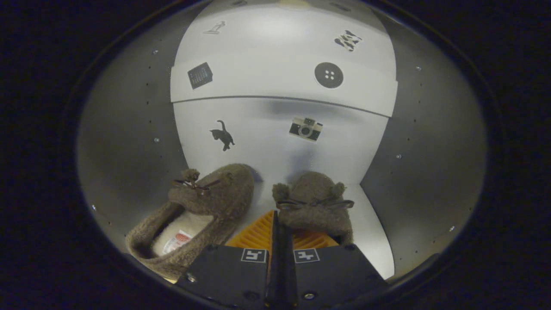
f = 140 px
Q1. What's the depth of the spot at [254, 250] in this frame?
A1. Roughly 2.5 in.

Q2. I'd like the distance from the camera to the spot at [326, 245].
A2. Roughly 3.0 in.

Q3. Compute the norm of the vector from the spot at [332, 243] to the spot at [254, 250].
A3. Roughly 2.2 in.

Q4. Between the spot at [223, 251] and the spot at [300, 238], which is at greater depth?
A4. The spot at [300, 238].

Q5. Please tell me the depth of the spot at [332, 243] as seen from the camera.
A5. Roughly 3.0 in.

